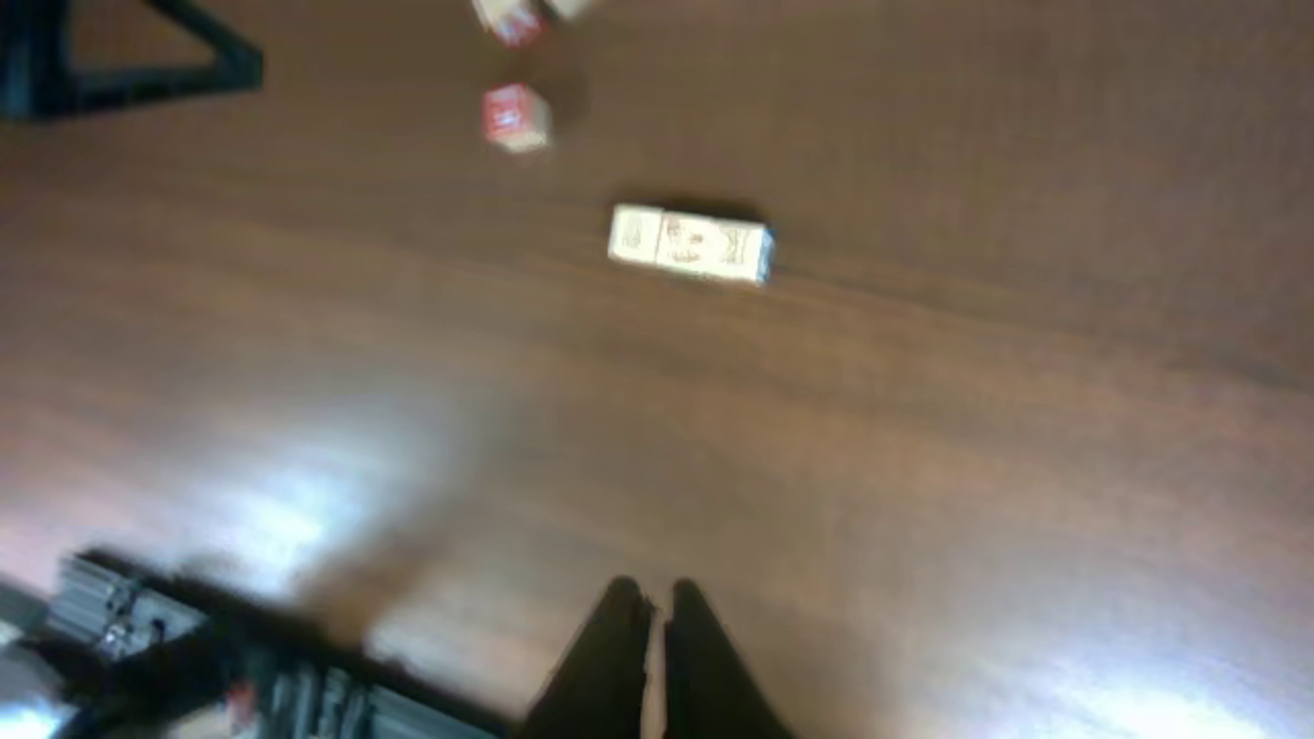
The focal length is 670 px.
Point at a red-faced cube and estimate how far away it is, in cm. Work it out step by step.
Pixel: (518, 115)
Edge pixels: (485, 118), (549, 118)
Span in the image = 549 − 485 = 64 px
Real span ≈ 4.1 cm
Distance = focal length × real span ÷ span in the image = 670 × 4.1 ÷ 64 = 42.9 cm
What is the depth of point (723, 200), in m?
0.415
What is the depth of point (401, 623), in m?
0.492
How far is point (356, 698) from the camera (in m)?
0.485
